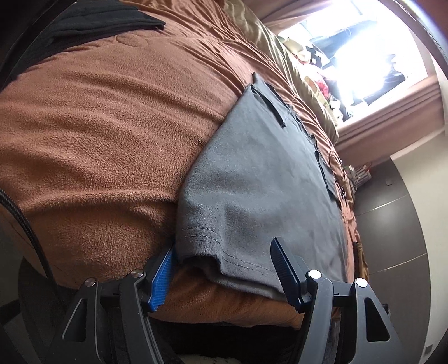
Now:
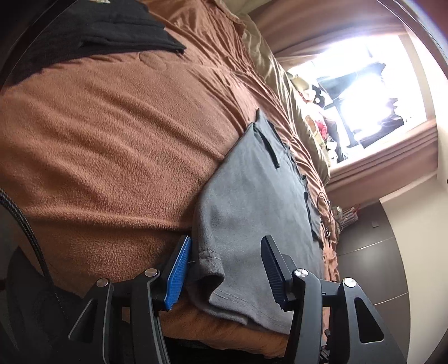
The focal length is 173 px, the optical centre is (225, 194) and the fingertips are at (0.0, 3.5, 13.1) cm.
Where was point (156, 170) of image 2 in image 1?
[148, 137]
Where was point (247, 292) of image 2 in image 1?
[269, 259]
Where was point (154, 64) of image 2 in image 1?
[133, 42]
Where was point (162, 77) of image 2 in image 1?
[144, 52]
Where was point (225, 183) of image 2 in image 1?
[229, 143]
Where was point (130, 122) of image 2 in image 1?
[114, 96]
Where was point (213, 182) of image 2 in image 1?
[214, 143]
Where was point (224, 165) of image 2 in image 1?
[225, 125]
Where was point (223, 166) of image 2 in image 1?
[224, 126]
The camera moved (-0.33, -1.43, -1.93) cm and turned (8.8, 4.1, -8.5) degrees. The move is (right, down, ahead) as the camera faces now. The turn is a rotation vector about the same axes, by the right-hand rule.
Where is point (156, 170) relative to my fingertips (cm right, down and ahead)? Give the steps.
Match in image 1: (148, 137)
Lens distortion: too large to triangulate
Depth by eye ~ 14.4 cm
Right of the camera ~ -6.1 cm
Down from the camera ~ -2.1 cm
Offset = (right, down, depth) - fingertips = (-6.1, -2.1, 14.4) - (0.0, 3.5, 13.1) = (-6.1, -5.6, 1.3) cm
Between the fingers? no
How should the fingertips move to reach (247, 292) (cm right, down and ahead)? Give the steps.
Match in image 1: (269, 259)
Lens distortion: too large to triangulate
Depth by eye ~ 16.8 cm
Right of the camera ~ 2.4 cm
Down from the camera ~ 10.8 cm
Offset = (right, down, depth) - fingertips = (2.4, 10.8, 16.8) - (0.0, 3.5, 13.1) = (2.4, 7.3, 3.7) cm
Between the fingers? no
